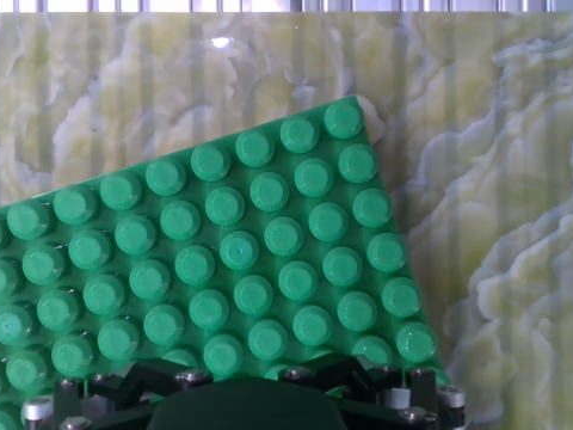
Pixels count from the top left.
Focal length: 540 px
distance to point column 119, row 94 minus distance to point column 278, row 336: 5.4 cm
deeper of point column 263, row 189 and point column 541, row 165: point column 541, row 165
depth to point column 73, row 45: 40.9 cm
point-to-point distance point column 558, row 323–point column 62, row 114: 42.0 cm
